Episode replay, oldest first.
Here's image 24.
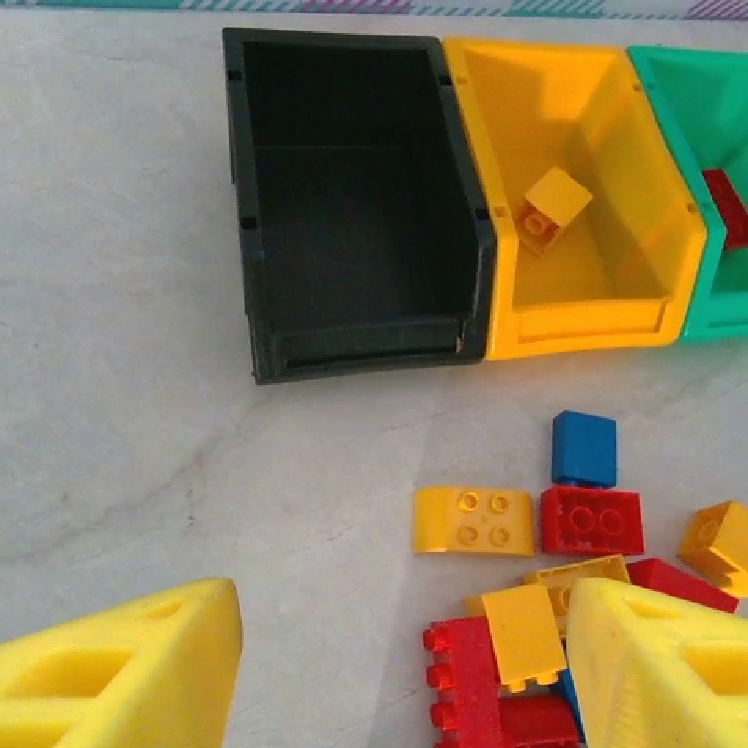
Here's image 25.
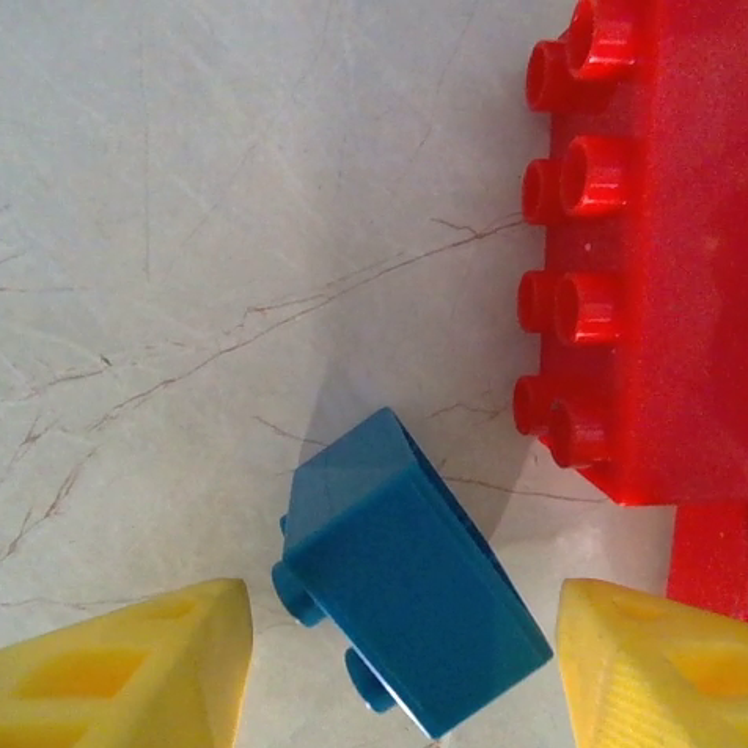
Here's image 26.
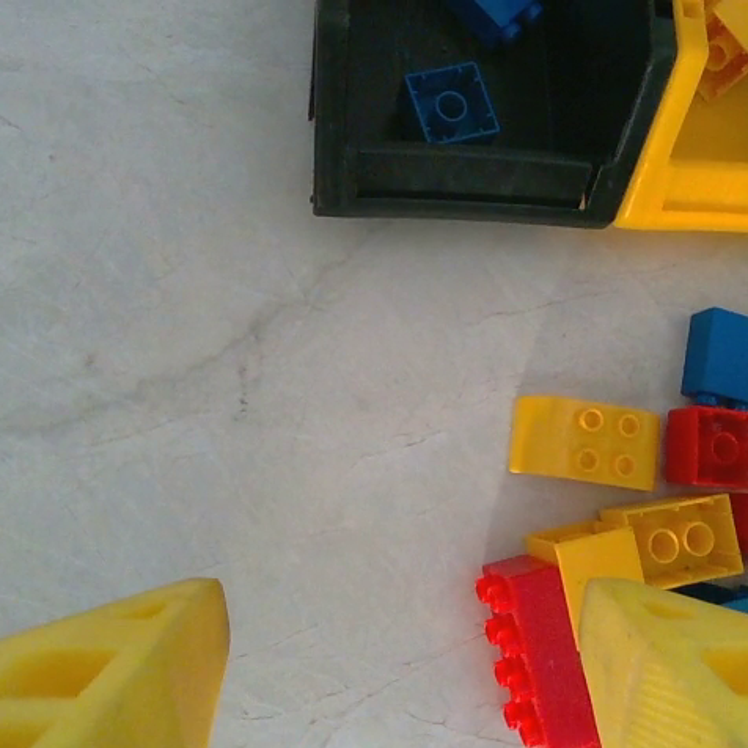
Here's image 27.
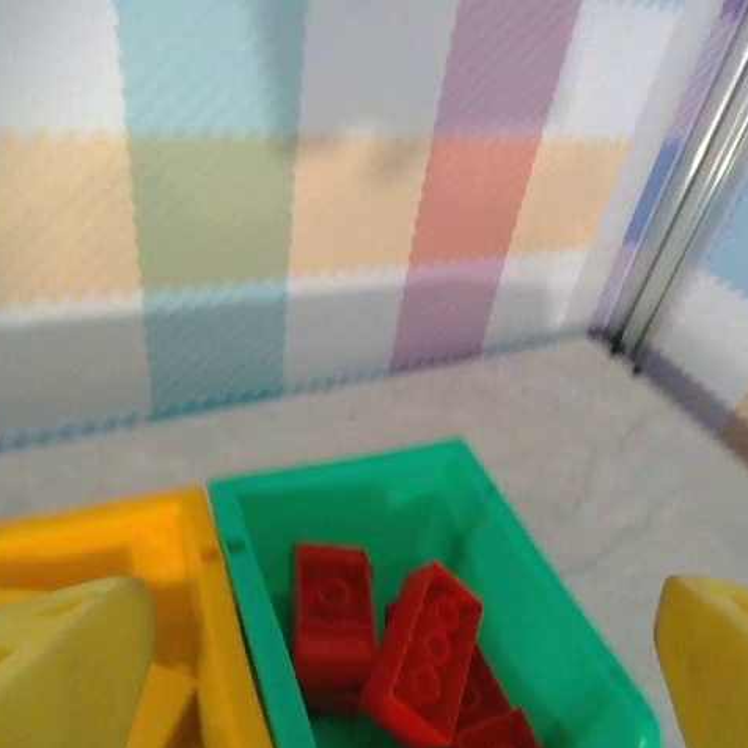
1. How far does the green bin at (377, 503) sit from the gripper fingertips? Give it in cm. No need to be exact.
20 cm
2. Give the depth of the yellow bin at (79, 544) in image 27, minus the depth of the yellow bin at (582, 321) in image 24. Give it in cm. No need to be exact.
-11 cm
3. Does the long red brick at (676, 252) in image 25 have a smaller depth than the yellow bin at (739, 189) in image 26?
Yes
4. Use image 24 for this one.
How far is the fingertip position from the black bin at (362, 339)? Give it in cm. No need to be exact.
23 cm
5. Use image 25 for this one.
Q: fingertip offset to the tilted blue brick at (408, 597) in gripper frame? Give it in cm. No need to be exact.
0 cm right, then 2 cm up, then 1 cm back
